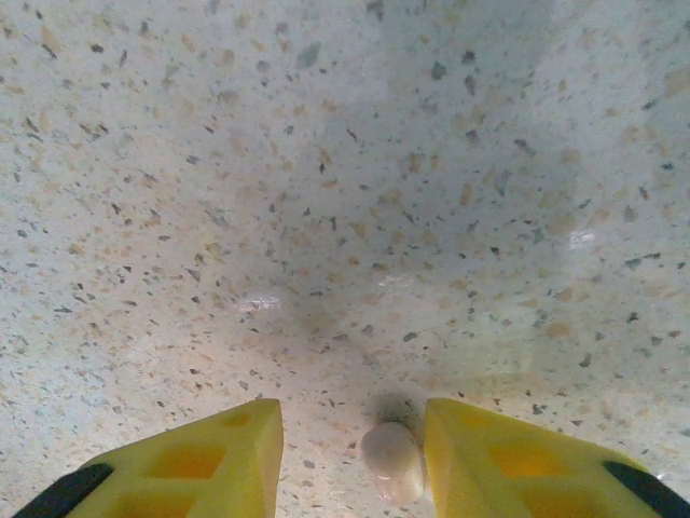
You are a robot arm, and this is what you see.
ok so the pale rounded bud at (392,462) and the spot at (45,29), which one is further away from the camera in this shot pale rounded bud at (392,462)
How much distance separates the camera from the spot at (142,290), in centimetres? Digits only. 10.1
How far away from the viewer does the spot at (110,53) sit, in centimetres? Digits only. 7.4
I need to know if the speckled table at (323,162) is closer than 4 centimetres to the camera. No.
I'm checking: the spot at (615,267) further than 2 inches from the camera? Yes.
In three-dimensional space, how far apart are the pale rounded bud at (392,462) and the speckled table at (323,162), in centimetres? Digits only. 7.0
